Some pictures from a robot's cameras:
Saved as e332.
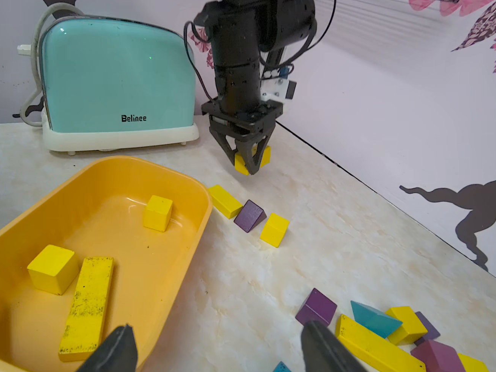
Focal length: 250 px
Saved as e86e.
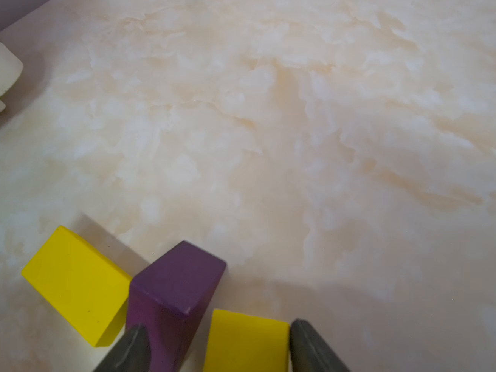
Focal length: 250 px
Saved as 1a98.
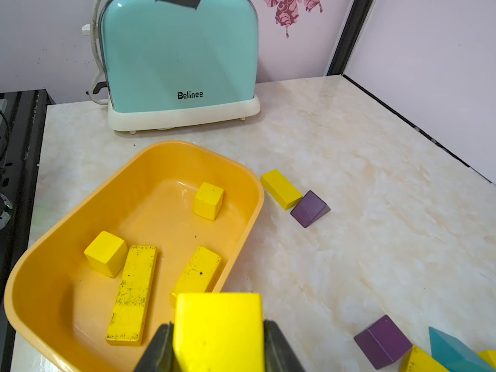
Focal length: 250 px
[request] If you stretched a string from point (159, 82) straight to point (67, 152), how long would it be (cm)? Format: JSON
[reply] {"result_cm": 17.8}
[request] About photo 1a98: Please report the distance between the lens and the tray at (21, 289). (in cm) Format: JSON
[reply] {"result_cm": 18.5}
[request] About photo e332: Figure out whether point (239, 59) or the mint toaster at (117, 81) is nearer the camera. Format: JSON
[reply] {"result": "point (239, 59)"}
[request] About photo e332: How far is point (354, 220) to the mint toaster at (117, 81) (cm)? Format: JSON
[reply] {"result_cm": 46.8}
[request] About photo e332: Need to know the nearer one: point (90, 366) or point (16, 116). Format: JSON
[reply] {"result": "point (90, 366)"}
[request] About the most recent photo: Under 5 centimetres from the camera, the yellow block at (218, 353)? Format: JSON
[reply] {"result": false}
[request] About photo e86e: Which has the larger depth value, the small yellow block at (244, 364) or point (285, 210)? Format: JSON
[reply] {"result": "point (285, 210)"}
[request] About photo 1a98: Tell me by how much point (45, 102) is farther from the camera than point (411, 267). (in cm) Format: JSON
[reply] {"result_cm": 11.8}
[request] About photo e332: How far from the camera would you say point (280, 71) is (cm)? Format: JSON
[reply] {"result_cm": 37.8}
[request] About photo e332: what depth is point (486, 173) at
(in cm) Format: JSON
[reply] {"result_cm": 51.9}
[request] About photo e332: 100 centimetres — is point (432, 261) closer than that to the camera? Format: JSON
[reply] {"result": true}
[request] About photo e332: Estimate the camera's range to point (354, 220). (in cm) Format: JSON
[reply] {"result_cm": 49.5}
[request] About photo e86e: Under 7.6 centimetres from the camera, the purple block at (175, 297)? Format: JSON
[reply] {"result": false}
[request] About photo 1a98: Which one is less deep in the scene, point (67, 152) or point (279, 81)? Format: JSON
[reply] {"result": "point (67, 152)"}
